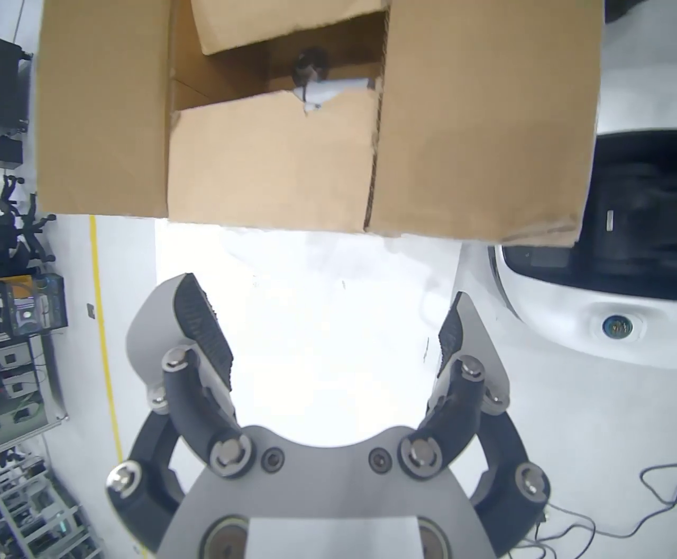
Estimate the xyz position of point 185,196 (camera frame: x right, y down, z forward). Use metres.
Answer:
(-0.151, -0.089, 0.259)

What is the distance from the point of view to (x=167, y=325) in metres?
0.090

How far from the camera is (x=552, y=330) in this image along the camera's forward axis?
1.679 ft

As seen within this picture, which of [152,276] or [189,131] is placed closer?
[189,131]

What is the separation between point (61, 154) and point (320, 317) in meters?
0.370

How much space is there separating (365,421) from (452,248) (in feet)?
0.968

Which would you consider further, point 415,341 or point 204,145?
point 415,341

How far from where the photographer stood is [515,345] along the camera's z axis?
0.797m

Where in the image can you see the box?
(476,106)

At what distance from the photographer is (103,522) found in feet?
8.097

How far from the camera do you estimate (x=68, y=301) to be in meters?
2.053

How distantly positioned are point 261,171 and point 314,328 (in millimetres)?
263

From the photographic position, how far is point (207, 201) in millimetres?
247

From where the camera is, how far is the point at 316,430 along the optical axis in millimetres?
439

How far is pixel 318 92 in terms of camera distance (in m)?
0.302

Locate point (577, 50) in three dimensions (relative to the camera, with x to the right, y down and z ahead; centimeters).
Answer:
(12.9, -11.9, 11.1)

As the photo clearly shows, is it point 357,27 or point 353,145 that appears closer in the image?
point 353,145

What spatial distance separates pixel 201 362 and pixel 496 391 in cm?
10.1
